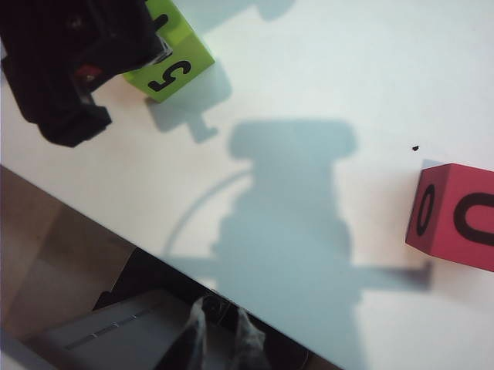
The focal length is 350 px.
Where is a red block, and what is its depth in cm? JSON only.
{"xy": [451, 219], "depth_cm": 18.3}
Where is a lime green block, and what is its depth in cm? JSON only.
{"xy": [162, 79], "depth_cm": 24.1}
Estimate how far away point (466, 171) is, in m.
0.18
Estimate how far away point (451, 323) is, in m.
0.23
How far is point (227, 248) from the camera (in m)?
0.25
